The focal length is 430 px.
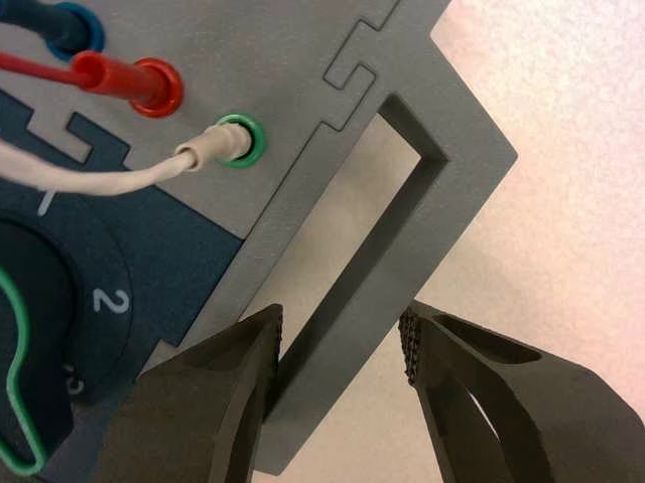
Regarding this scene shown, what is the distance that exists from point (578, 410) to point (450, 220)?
0.052 m

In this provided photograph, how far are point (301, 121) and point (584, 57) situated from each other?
15.1 cm

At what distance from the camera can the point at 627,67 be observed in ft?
0.607

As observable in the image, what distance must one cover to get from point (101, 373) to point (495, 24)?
0.197 metres

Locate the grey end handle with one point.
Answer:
[397,253]

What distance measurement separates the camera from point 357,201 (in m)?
0.197

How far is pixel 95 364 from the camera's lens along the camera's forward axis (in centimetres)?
12.0

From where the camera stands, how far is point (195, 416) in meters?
0.071

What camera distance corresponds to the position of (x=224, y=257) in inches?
4.37

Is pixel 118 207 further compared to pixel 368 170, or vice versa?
pixel 368 170

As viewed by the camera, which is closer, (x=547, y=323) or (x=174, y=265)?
(x=174, y=265)

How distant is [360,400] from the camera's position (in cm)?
22.1

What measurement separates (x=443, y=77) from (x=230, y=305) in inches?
3.06

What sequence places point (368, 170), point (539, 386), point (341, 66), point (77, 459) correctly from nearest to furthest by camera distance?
point (539, 386)
point (341, 66)
point (77, 459)
point (368, 170)

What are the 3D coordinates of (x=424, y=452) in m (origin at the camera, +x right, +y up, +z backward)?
(0.055, -0.113, -0.229)

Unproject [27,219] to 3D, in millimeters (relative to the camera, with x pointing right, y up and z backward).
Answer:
(-75, 6, -107)

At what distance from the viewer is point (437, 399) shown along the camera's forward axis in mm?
115

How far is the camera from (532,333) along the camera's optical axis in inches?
8.40
